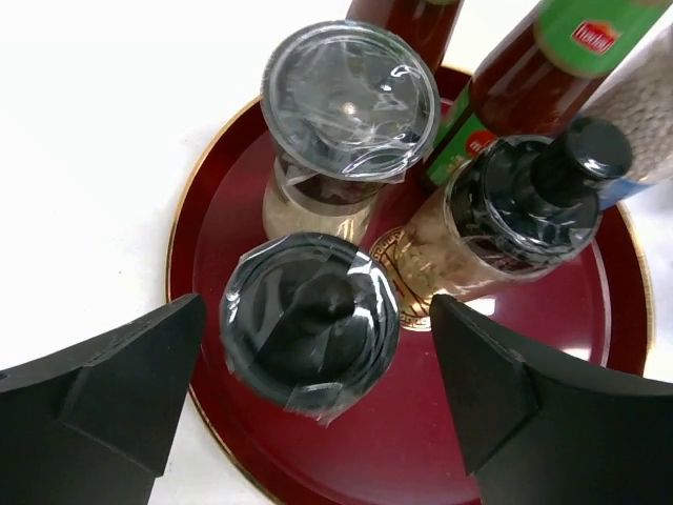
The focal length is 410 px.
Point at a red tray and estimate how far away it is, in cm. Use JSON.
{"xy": [389, 452], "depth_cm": 23.7}
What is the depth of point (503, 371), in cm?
8.8
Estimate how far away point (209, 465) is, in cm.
22.3
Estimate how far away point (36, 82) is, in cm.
26.5
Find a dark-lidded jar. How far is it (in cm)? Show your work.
Pixel: (351, 107)
Edge pixels: (270, 132), (435, 132)
Apparent size = 435 - 270 = 165 px
Actual size ≈ 5.7 cm
Distance from the camera = focal length · actual size / apparent size = 410 · 5.7 / 165 = 14.2 cm
